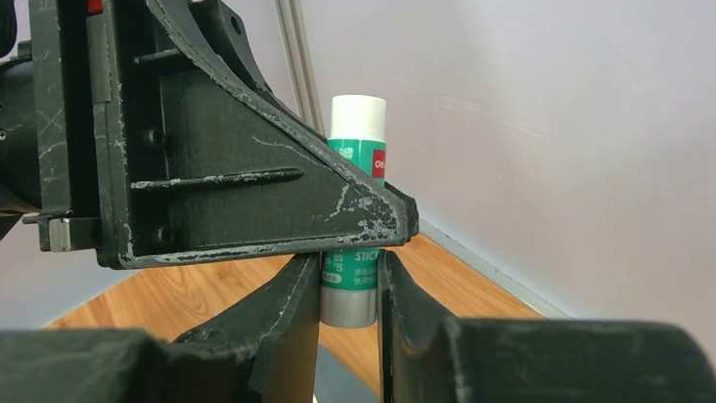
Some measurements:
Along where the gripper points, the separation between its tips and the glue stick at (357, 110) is two centimetres.
